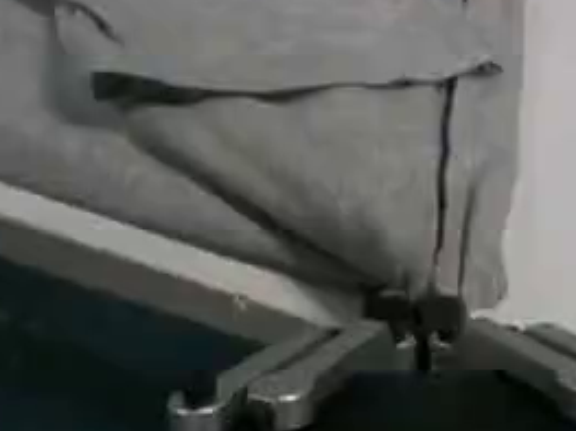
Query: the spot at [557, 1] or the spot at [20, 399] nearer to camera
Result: the spot at [557, 1]
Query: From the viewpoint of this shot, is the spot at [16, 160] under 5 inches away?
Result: no
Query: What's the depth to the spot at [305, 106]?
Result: 10.9 inches
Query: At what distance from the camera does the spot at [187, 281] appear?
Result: 9.5 inches
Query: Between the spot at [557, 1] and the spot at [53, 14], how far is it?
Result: 10.0 inches
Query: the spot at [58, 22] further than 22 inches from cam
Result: no
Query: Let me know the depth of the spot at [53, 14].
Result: 11.3 inches
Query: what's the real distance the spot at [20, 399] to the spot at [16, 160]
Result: 27.0 inches
